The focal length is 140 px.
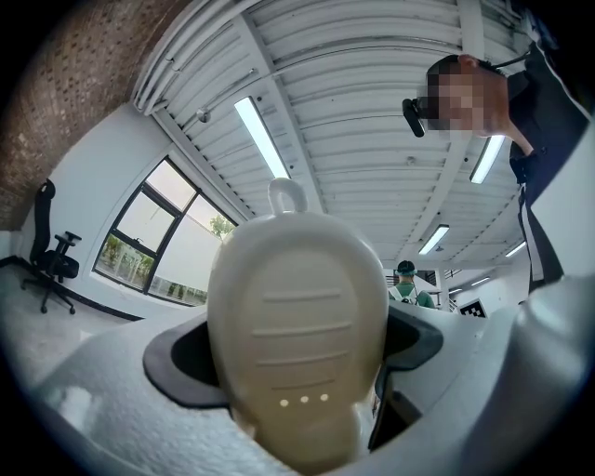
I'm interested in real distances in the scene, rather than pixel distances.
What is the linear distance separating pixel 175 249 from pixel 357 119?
10.494 ft

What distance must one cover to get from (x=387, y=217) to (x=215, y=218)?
3414 millimetres

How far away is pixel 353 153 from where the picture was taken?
1522 mm

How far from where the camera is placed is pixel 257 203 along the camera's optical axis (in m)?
2.888

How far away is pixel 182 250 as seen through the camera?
6.881 feet

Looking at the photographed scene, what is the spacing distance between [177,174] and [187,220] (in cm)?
85.1

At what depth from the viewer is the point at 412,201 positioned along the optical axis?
1.835 m

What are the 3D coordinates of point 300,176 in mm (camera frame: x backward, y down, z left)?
(-2029, -859, -62)

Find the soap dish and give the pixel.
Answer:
(297, 308)

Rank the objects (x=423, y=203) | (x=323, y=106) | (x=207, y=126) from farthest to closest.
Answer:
(x=423, y=203)
(x=207, y=126)
(x=323, y=106)

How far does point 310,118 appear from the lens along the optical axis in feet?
4.207

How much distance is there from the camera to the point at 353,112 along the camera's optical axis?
110.5 centimetres

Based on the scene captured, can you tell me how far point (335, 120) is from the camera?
1.236m

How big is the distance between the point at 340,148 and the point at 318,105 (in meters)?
0.561

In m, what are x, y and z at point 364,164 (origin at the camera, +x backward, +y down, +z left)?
(-1.597, -0.888, -0.877)

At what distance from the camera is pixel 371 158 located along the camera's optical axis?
1504 millimetres

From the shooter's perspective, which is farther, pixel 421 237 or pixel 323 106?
pixel 421 237

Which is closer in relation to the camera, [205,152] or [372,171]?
[372,171]
